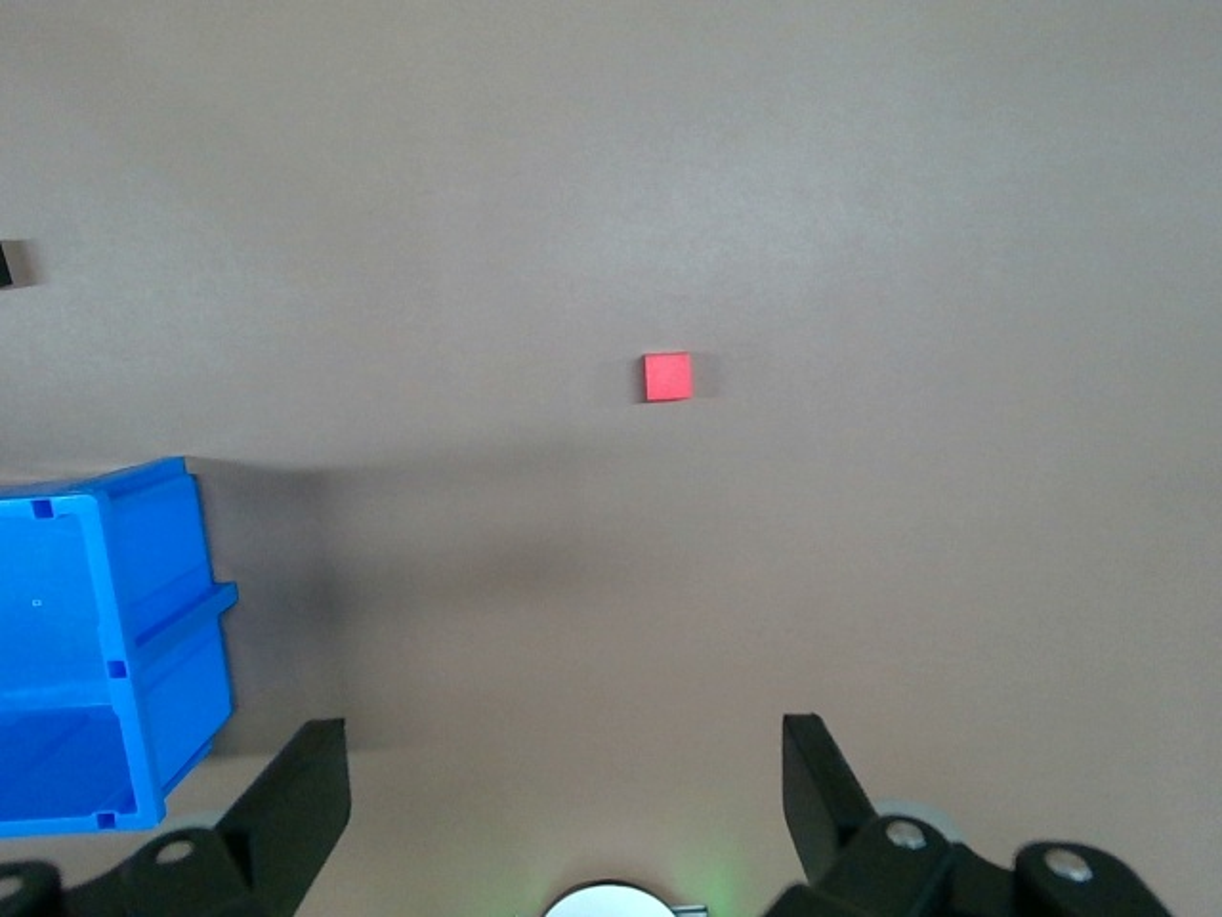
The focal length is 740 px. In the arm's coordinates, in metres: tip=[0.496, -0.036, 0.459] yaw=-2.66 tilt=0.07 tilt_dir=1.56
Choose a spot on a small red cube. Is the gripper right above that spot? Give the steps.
Small red cube: at (669, 371)
Spot straight below the gripper: (614, 436)
Offset right in the image ≈ 0.045 m
Offset up in the image ≈ 0.056 m
Image right, in the arm's axes = (cos(yaw), sin(yaw)) = (cos(-2.66), sin(-2.66)) = (-0.886, -0.463)
Image up, in the arm's axes = (-sin(yaw), cos(yaw)) = (0.463, -0.886)
Move = offset right * image right + offset up * image up = 0.045 * (-0.886, -0.463) + 0.056 * (0.463, -0.886) = (-0.014, -0.070) m
Target = tip + move = (0.496, -0.036) + (-0.014, -0.070) = (0.482, -0.106) m
Distance to move = sqrt((-0.014)^2 + (-0.070)^2) = 0.071 m
Lined up (within 0.02 m)? 0.071 >= 0.02, so no
